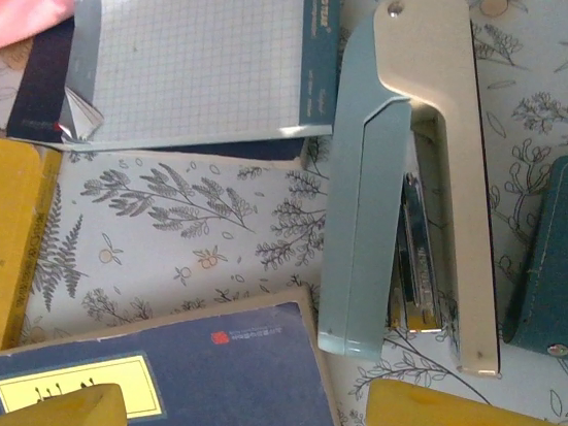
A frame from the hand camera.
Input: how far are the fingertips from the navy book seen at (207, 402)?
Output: 3.8in
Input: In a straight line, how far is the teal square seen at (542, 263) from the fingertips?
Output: 5.4in
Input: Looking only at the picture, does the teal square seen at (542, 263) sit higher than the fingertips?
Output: yes
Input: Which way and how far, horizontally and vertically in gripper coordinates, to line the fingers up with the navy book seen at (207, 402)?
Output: left: 0.6in, down: 2.7in
